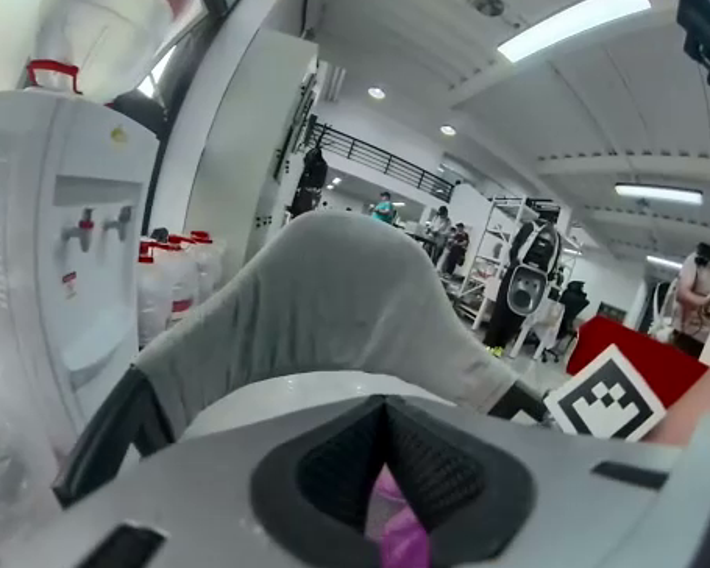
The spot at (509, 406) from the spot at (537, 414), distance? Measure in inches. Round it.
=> roughly 2 in
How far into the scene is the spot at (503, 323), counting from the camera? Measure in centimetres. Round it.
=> roughly 197 cm
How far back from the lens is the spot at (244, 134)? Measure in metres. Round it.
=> roughly 1.21 m
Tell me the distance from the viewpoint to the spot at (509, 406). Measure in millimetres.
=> roughly 310 mm
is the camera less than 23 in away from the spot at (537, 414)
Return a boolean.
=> true
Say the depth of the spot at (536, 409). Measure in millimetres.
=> roughly 271 mm
